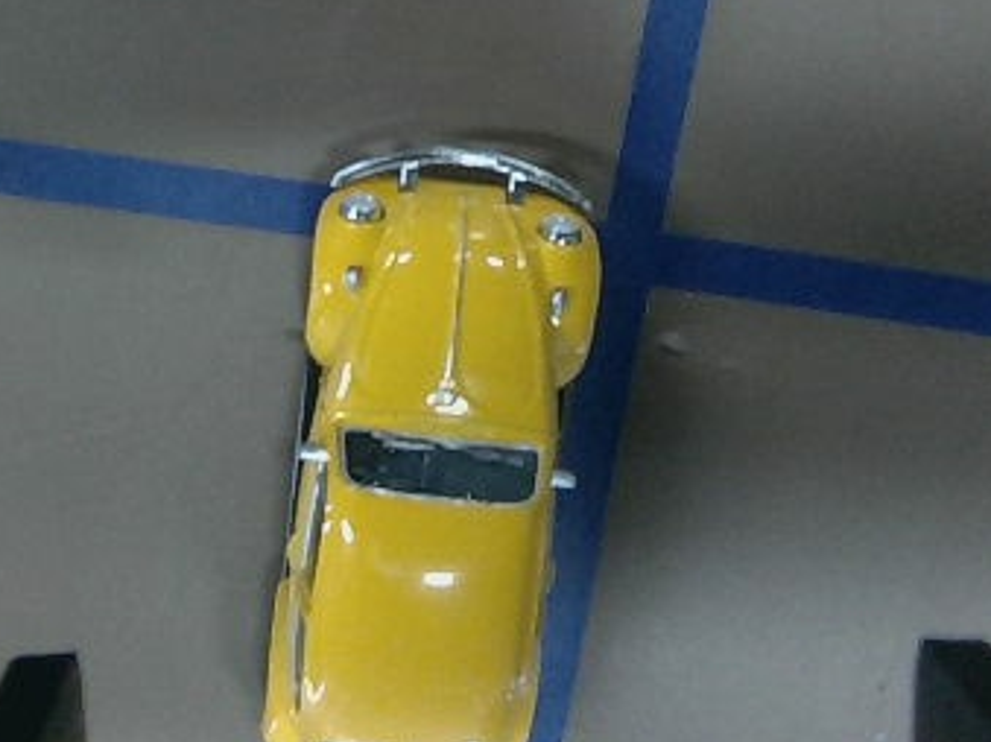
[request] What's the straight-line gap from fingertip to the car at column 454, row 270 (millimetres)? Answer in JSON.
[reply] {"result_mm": 70}
